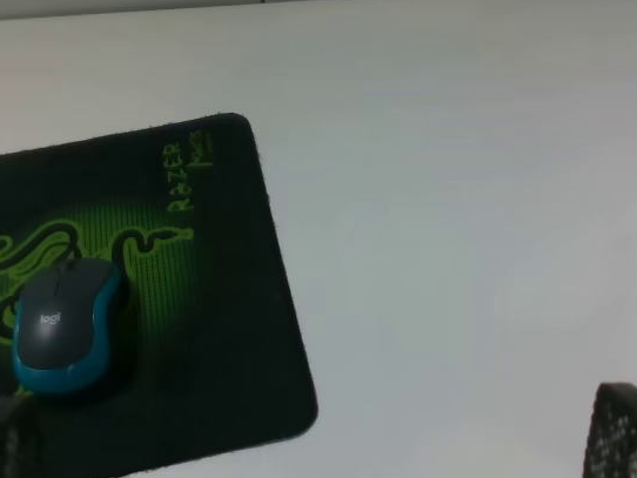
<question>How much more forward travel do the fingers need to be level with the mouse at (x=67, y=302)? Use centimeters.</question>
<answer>About 26.6 centimeters</answer>
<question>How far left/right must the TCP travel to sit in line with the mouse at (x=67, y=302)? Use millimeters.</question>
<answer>Left by 127 millimeters</answer>
